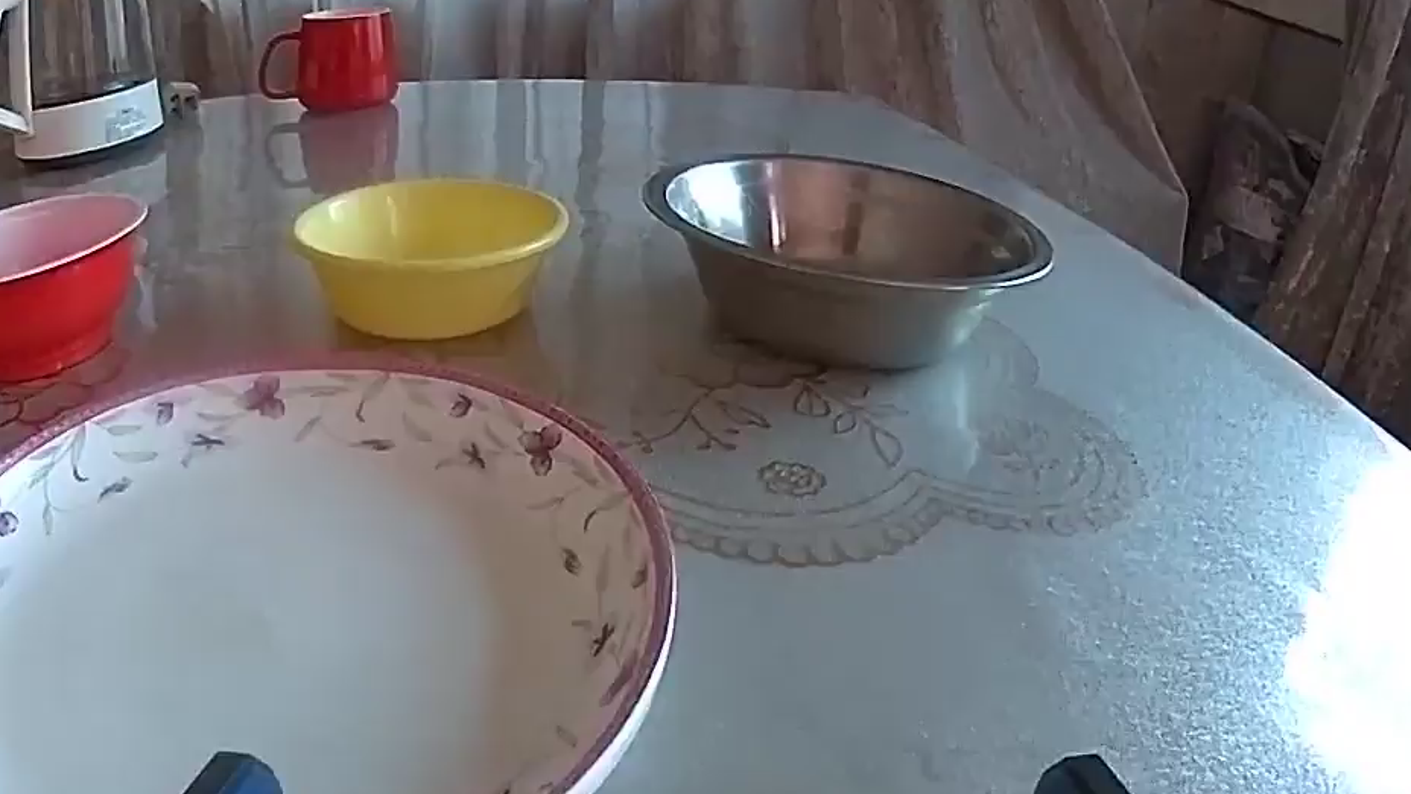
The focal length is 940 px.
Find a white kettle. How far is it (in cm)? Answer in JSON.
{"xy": [79, 52], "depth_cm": 57.5}
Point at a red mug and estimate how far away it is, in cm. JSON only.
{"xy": [341, 52], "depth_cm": 69.4}
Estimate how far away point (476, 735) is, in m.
0.196
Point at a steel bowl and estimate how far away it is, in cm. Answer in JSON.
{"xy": [789, 292], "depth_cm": 33.7}
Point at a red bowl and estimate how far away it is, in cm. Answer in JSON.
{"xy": [20, 285], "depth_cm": 28.6}
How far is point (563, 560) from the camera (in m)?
0.243
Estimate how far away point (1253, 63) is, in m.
2.154
